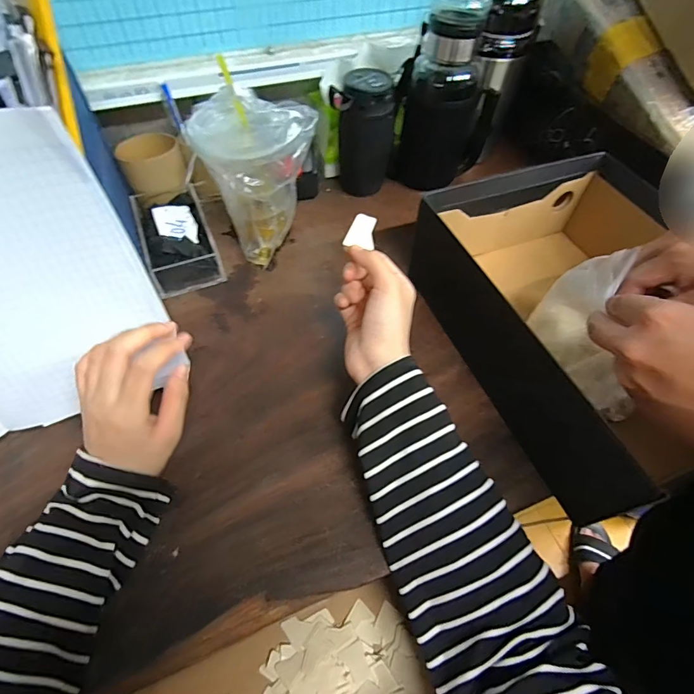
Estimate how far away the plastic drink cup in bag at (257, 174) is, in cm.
47.9
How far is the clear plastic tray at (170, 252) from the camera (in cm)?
51.2
